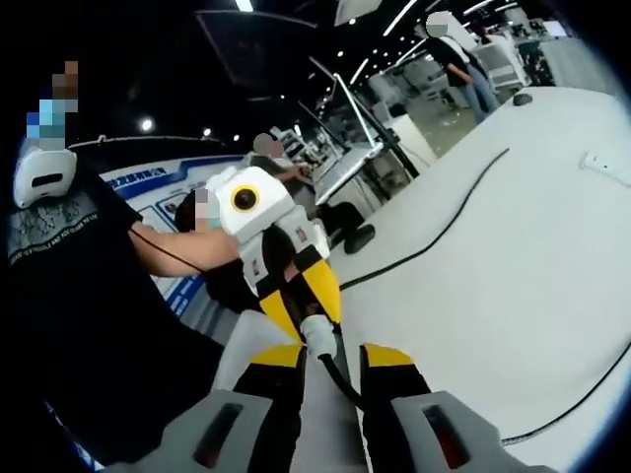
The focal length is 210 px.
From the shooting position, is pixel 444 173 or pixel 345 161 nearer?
pixel 444 173

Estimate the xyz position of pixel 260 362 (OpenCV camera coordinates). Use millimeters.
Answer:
(-30, 54, 83)

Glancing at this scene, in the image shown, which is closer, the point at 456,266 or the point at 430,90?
the point at 456,266

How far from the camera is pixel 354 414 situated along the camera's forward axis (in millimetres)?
240

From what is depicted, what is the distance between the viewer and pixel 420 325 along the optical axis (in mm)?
256

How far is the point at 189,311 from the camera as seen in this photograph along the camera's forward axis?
1301mm

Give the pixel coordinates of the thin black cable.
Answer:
(337, 376)

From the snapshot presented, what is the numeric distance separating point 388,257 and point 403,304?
0.133 m

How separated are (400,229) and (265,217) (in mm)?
352

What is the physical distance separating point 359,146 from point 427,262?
0.536m

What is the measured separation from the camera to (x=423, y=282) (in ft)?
1.012

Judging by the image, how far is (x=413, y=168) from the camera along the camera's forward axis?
2.304 ft

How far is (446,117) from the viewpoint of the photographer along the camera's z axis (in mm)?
2943

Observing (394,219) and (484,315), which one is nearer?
(484,315)

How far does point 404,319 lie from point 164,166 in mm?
2837

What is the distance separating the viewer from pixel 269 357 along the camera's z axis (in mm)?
88

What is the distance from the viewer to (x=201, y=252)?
342mm

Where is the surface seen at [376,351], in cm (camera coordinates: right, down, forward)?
(2.5, 5.2, 9.2)
